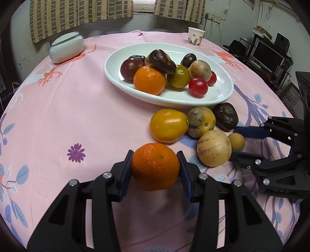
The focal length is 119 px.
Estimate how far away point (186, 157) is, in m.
0.130
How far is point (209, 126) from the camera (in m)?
0.133
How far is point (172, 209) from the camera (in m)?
0.092
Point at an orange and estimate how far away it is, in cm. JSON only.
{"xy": [155, 167], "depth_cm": 8.8}
